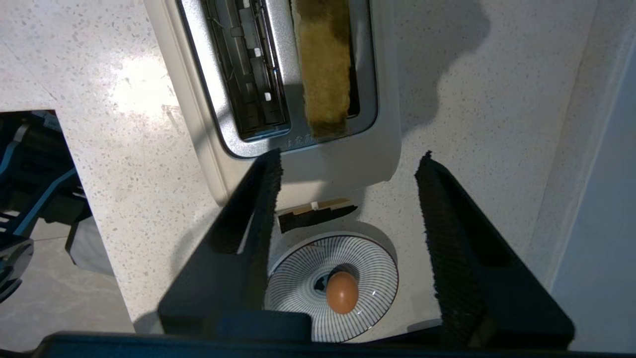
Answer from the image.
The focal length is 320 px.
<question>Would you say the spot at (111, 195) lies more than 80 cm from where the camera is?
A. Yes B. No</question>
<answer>B. No</answer>
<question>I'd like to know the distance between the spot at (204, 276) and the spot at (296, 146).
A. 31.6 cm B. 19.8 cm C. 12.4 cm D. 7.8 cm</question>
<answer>C. 12.4 cm</answer>
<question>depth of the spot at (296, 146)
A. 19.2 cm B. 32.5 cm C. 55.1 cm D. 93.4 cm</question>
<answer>A. 19.2 cm</answer>
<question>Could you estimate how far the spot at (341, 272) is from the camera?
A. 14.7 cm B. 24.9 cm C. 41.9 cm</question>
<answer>C. 41.9 cm</answer>
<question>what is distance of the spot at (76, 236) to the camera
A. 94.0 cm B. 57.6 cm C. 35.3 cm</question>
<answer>A. 94.0 cm</answer>
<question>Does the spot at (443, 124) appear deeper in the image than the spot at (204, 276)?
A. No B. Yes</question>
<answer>B. Yes</answer>
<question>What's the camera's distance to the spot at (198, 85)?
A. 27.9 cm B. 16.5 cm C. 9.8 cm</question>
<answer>B. 16.5 cm</answer>
